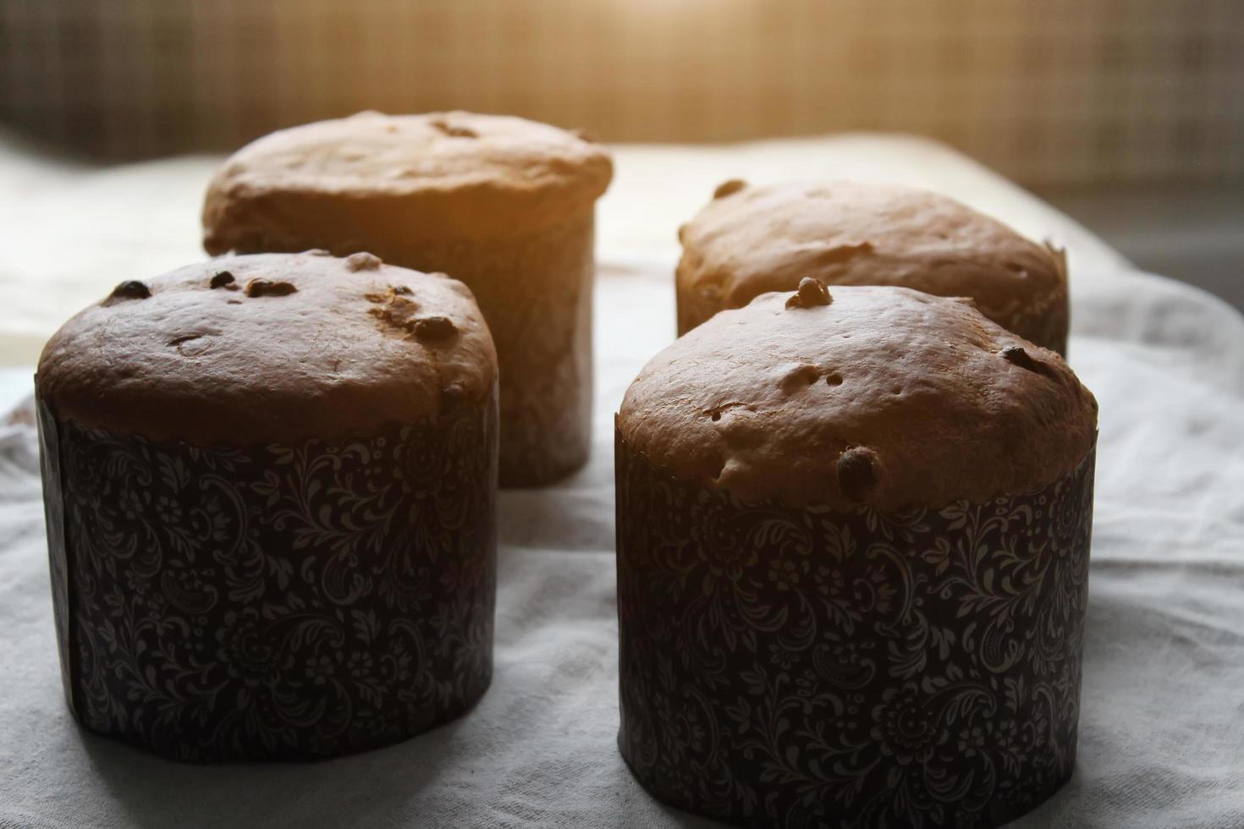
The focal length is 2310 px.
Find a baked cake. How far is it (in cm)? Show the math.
Position in the image: (272, 506)
Edge pixels: (245, 756), (301, 256)
Span in the image = sqrt((301 - 245)^2 + (756 - 256)^2) = 503 px
Physical span ≈ 10.5 cm
Distance = focal length * physical span / span in the image = 2310 * 10.5 / 503 = 48.2 cm
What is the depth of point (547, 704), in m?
0.52
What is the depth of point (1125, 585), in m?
0.58
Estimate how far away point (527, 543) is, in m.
0.61
